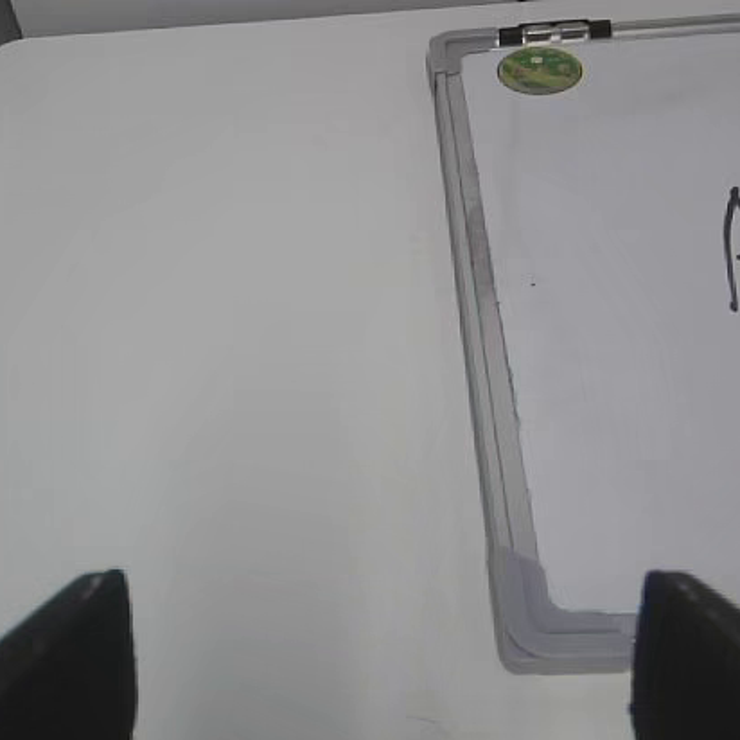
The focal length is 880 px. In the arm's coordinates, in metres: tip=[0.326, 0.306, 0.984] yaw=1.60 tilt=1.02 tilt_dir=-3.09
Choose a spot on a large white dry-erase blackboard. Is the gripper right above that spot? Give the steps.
Large white dry-erase blackboard: at (717, 387)
Going straight down, the gripper lands: below the picture
Error right in the picture ~ 0.162 m
Error up in the picture ~ 0.216 m
Picture right, in the arm's axes = (cos(yaw), sin(yaw)) = (cos(1.60), sin(1.60)) = (-0.029, 1.000)
Picture up, in the arm's axes = (-sin(yaw), cos(yaw)) = (-1.000, -0.029)
Move = error right * picture right + error up * picture up = 0.162 * (-0.029, 1.000) + 0.216 * (-1.000, -0.029) = (-0.221, 0.156) m
New position = tip + move = (0.326, 0.306) + (-0.221, 0.156) = (0.105, 0.462) m
Distance to move = sqrt((-0.221)**2 + 0.156**2) = 0.271 m
Lined up (within 0.02 m)? 0.271 >= 0.02, so no
